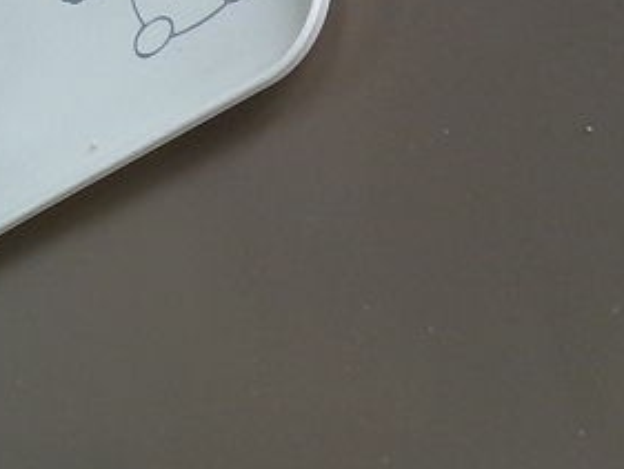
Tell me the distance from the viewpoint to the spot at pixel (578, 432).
Approx. 28.3 cm
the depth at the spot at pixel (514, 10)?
Approx. 29.4 cm
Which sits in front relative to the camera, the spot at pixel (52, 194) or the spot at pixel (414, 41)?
The spot at pixel (414, 41)
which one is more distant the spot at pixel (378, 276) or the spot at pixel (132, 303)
The spot at pixel (132, 303)
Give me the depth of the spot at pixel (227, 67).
Approx. 34.6 cm
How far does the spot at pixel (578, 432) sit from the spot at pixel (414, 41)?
Approx. 12.2 cm
